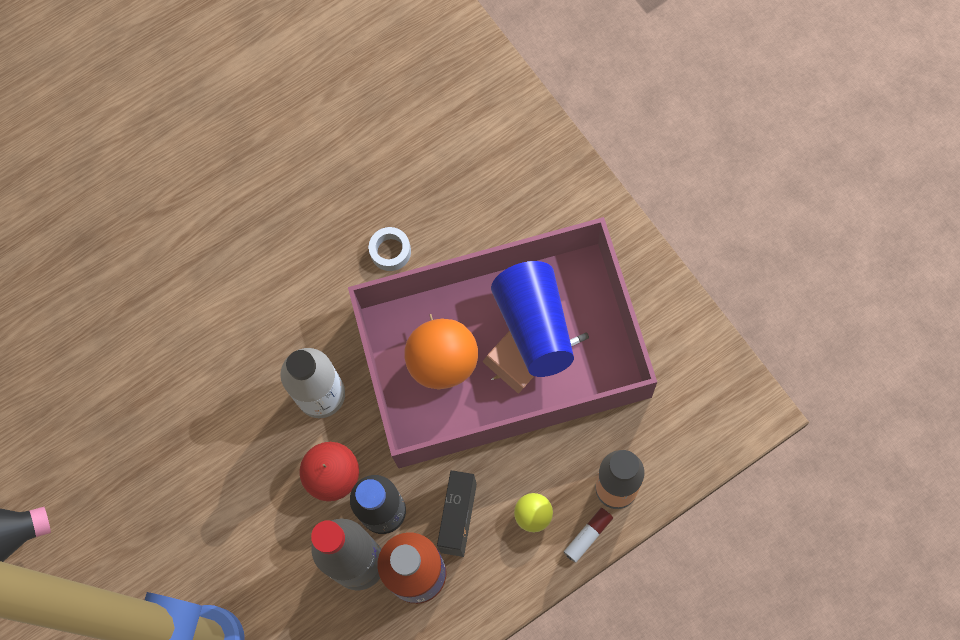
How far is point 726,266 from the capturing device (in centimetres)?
256.4

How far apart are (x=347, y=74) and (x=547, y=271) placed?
381mm

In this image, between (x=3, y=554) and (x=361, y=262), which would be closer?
(x=3, y=554)

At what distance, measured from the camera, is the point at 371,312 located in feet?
5.171

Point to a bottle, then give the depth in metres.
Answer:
(346,553), 1.321 metres

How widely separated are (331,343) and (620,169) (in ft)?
3.917

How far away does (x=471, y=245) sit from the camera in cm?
159.8

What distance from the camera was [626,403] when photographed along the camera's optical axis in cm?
152.8

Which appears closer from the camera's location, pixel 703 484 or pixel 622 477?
pixel 622 477

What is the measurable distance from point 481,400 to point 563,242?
0.205m

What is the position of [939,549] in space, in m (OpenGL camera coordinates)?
(0.820, -0.409, -2.397)

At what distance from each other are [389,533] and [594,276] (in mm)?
381

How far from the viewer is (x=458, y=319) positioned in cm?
156.9

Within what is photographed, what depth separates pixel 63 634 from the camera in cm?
148.8

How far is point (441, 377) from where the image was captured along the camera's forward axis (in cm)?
148.4

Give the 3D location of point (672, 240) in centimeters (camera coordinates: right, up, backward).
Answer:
(37.0, 15.3, -258.3)

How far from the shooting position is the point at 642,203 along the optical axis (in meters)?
2.607

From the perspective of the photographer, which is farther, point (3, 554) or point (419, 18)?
point (419, 18)
